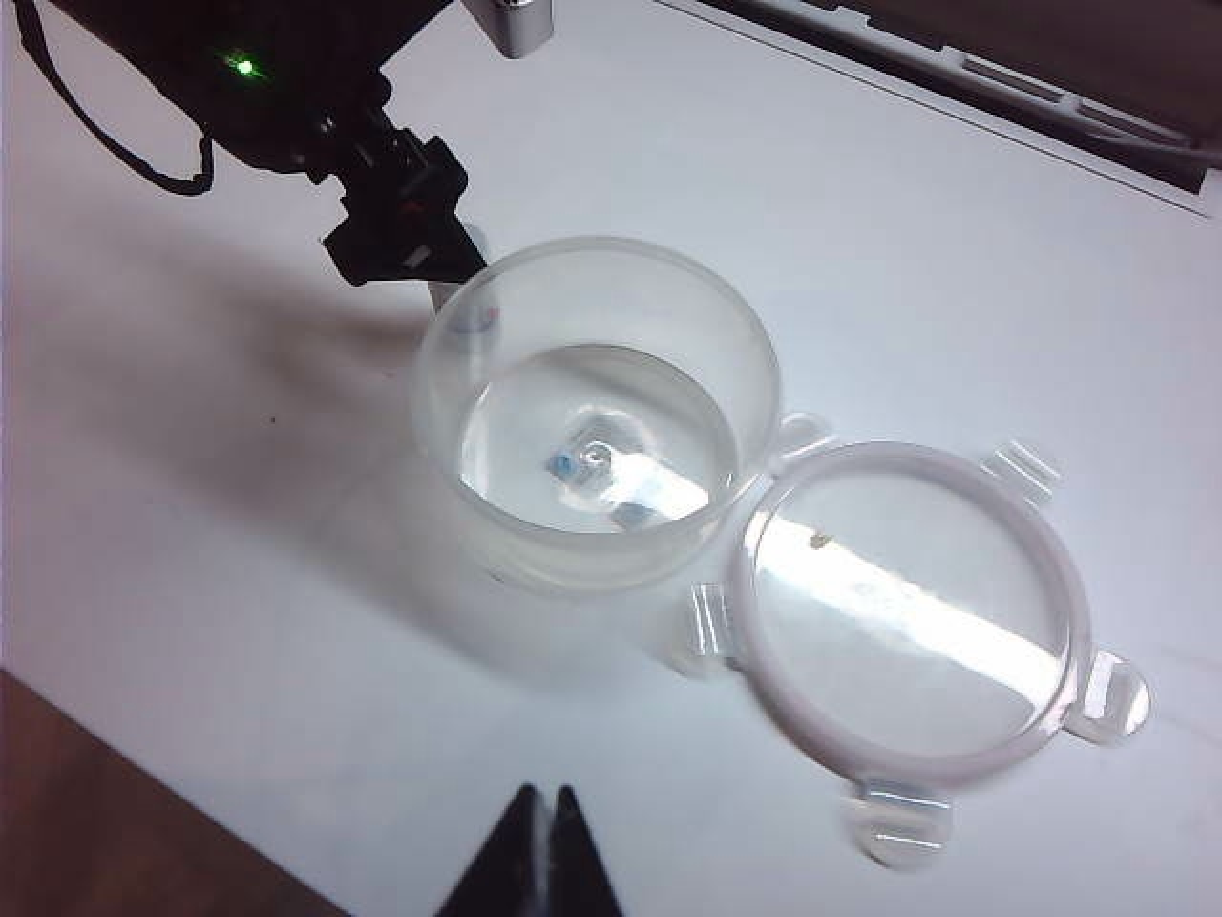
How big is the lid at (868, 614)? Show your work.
Real span ~ 15.8 cm
Endpoints: (734, 614), (1085, 614)
Span in pixels = 1085 - 734 = 351 px
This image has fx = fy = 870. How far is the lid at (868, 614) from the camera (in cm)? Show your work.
Depth = focal length * real span / span in pixels = 870 * 15.8 / 351 = 39.2 cm
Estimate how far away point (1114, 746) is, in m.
0.371
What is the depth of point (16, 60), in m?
0.560
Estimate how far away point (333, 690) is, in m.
0.374
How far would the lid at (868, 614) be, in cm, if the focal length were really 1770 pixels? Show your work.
Depth = focal length * real span / span in pixels = 1770 * 15.8 / 351 = 79.7 cm
